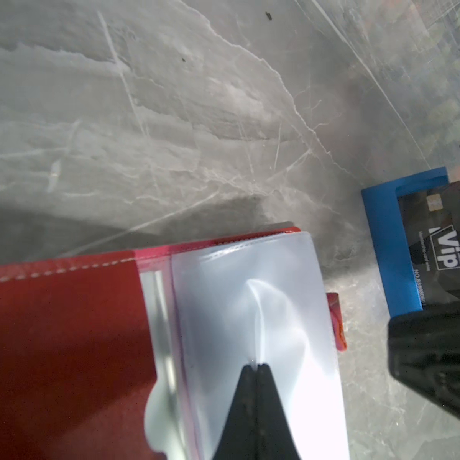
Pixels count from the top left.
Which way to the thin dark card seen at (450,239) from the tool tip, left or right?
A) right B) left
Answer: A) right
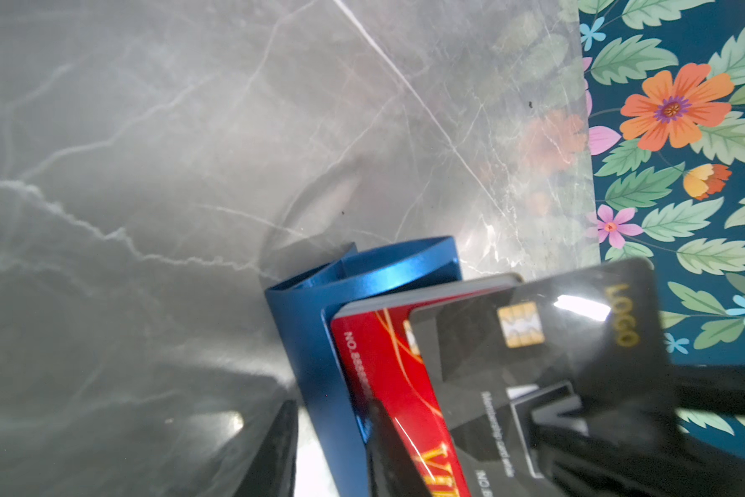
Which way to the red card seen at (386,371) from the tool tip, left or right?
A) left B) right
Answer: B) right
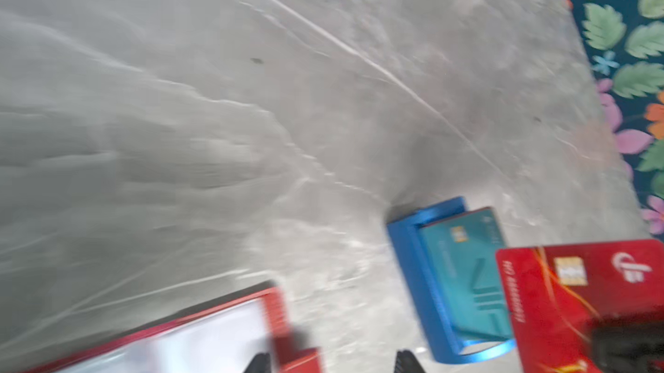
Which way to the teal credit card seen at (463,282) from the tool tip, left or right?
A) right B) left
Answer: A) right
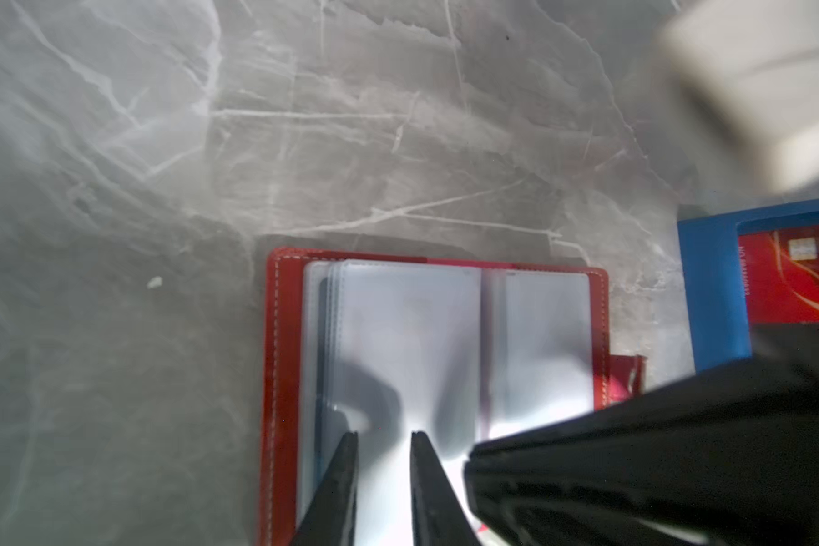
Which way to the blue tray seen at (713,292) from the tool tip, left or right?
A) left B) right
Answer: B) right
